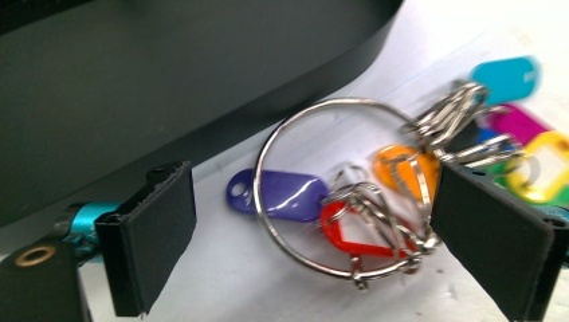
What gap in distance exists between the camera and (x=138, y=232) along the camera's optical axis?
0.216 feet

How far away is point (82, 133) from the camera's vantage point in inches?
5.84

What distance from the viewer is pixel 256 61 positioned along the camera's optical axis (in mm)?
165

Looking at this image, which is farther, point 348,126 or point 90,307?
point 348,126

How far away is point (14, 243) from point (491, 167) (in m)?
0.191

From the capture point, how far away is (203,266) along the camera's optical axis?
126 mm

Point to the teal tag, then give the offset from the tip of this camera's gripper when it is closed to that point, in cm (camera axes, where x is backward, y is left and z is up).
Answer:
[506, 75], offset (-3.5, -10.5, 5.1)

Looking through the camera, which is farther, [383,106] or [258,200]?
[383,106]

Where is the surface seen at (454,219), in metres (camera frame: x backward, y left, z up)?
(-0.082, -0.048, -0.016)

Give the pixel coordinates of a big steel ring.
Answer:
[336,187]

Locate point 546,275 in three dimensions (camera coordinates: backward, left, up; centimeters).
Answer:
(-5.5, -5.0, -2.2)

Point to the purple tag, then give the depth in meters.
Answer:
[279, 195], 0.128 meters

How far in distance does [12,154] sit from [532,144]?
25.4cm

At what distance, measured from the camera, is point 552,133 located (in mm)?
142

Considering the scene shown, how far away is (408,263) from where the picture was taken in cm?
11.1

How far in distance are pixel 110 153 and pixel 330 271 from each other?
0.119 meters

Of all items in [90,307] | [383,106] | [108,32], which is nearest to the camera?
[90,307]

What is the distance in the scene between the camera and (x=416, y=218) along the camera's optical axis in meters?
0.123

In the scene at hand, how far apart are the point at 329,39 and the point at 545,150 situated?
0.403 feet

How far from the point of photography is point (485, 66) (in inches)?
5.71
